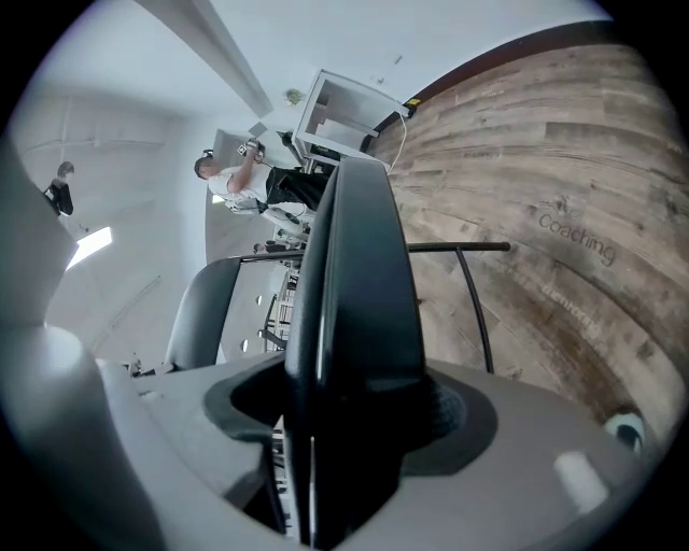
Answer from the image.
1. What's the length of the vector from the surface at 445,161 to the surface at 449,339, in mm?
762 mm
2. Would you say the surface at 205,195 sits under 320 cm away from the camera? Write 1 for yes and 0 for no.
1
